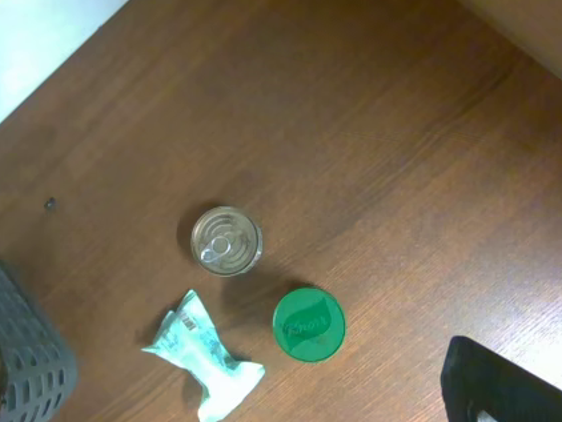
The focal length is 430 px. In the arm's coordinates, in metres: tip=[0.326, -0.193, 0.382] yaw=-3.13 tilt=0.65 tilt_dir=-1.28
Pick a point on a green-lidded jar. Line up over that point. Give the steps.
Green-lidded jar: pixel (308, 321)
Going straight down, the gripper lands at: (297, 302)
Error right in the picture ≈ 0.009 m
Error up in the picture ≈ -0.016 m
Picture right, in the arm's axes = (cos(yaw), sin(yaw)) = (cos(-3.13), sin(-3.13)) = (-1.000, -0.012)
Picture up, in the arm's axes = (-sin(yaw), cos(yaw)) = (0.012, -1.000)
Move = error right × picture right + error up × picture up = 0.009 × (-1.000, -0.012) + (-0.016) × (0.012, -1.000) = (-0.009, 0.016) m
Target = tip + move = (0.326, -0.193) + (-0.009, 0.016) = (0.317, -0.177) m
Length of the move = √((-0.009)² + 0.016²) = 0.018 m
Lined up already (within 0.02 m)? 0.018 < 0.02, so yes
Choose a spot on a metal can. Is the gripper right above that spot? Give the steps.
Metal can: pixel (225, 232)
Going straight down, the gripper lands at: (297, 302)
Error right in the picture ≈ -0.079 m
Error up in the picture ≈ 0.072 m
Picture right, in the arm's axes = (cos(yaw), sin(yaw)) = (cos(-3.13), sin(-3.13)) = (-1.000, -0.012)
Picture up, in the arm's axes = (-sin(yaw), cos(yaw)) = (0.012, -1.000)
Move = error right × picture right + error up × picture up = -0.079 × (-1.000, -0.012) + 0.072 × (0.012, -1.000) = (0.080, -0.071) m
Target = tip + move = (0.326, -0.193) + (0.080, -0.071) = (0.406, -0.264) m
Length of the move = √(0.080² + (-0.071)²) = 0.107 m
Lined up (within 0.02 m)? 0.107 ≥ 0.02, so no
